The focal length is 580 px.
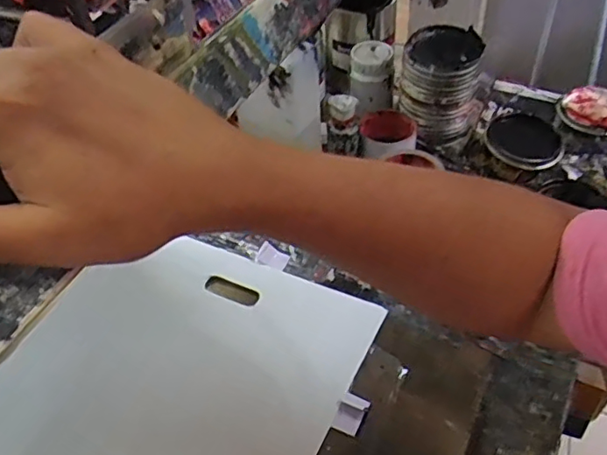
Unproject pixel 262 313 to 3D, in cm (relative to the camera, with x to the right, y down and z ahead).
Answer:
(-4.7, 9.9, 66.4)

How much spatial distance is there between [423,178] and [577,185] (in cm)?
60.1

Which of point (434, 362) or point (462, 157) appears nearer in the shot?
point (434, 362)

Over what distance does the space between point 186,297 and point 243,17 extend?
400 millimetres

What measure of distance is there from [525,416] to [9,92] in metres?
0.539

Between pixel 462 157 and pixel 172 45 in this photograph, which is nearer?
pixel 172 45

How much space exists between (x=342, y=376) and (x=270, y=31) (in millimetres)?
382

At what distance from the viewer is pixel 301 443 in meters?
0.576

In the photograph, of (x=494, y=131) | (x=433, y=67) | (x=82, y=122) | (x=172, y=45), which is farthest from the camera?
(x=494, y=131)

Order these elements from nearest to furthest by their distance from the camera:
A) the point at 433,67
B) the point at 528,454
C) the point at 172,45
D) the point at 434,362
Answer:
the point at 172,45 → the point at 528,454 → the point at 434,362 → the point at 433,67

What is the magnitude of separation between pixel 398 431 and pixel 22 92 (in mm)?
484

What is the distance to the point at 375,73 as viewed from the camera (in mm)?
832

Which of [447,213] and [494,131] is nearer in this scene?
[447,213]

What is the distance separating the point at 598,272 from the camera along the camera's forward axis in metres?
0.313

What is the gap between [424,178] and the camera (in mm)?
294

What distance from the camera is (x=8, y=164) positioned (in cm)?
22.4

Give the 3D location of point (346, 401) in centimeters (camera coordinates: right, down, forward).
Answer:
(4.4, 17.8, 59.1)

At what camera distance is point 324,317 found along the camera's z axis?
654 millimetres

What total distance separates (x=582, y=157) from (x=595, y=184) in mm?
47

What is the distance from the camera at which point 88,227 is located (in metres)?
0.224

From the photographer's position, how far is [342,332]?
64.2 centimetres

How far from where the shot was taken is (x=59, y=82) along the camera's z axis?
230 mm

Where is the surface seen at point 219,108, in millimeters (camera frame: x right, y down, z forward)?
(-46, -66, 319)
